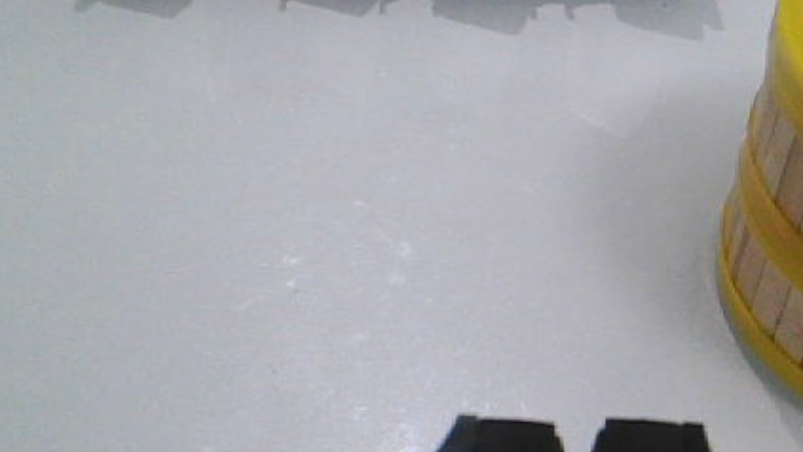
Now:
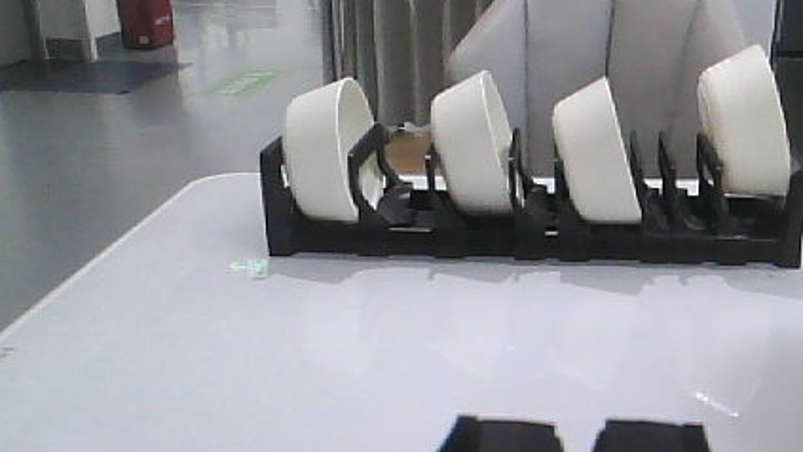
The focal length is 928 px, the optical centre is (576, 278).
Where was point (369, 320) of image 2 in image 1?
[214, 74]
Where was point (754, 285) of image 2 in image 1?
[646, 19]
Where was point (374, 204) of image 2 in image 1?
out of view
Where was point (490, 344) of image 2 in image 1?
[355, 109]
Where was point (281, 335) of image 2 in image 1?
[114, 98]
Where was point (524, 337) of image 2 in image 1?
[392, 98]
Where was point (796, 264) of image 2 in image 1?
out of view
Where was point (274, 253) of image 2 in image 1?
out of view
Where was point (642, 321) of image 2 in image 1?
[522, 74]
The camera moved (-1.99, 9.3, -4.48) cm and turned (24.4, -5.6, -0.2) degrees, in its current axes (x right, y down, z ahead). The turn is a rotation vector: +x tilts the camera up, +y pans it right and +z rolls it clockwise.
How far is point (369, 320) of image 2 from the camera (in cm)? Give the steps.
Match in image 1: (214, 74)
Lens distortion: small
Without the rotation = (214, 74) rotated by (-24.4, 5.6, 0.2) degrees = (317, 475)
Parallax in y = 475 − 320 = 155 px
Pixels from centre = 475 − 278 = 197 px
Depth = (focal length × move down − pixels from centre × move ahead) ÷ parallax = (928 × 9.3 − 197 × (-4.48)) ÷ 155 = (8630.4 − (-882.56)) ÷ 155 = 9512.96 ÷ 155 = 61.4 cm
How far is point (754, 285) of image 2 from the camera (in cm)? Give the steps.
Match in image 1: (646, 19)
Lens distortion: small
Without the rotation = (646, 19) rotated by (-24.4, 5.6, 0.2) degrees = (737, 422)
Parallax in y = 422 − 285 = 137 px
Pixels from centre = 422 − 278 = 144 px
Depth = (focal length × move down − pixels from centre × move ahead) ÷ parallax = (928 × 9.3 − 144 × (-4.48)) ÷ 137 = (8630.4 − (-645.12)) ÷ 137 = 9275.52 ÷ 137 = 67.7 cm
